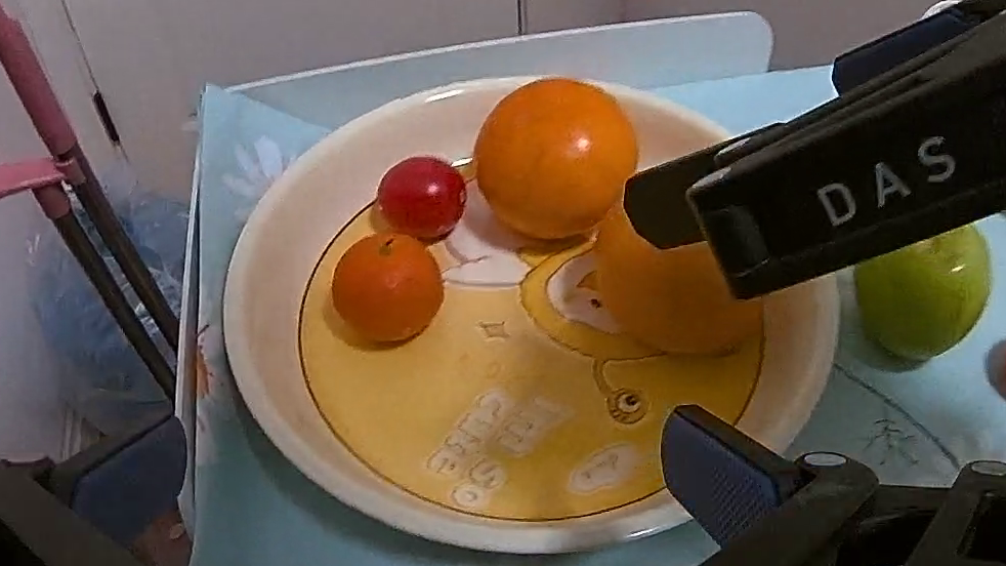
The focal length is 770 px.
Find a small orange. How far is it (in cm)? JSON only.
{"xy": [555, 155], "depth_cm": 25.8}
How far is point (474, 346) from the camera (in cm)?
25.8
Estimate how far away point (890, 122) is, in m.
0.097
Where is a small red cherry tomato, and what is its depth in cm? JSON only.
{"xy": [419, 196], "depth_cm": 28.0}
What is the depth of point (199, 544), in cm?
19.0
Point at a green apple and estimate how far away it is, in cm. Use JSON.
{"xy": [925, 293], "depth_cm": 21.2}
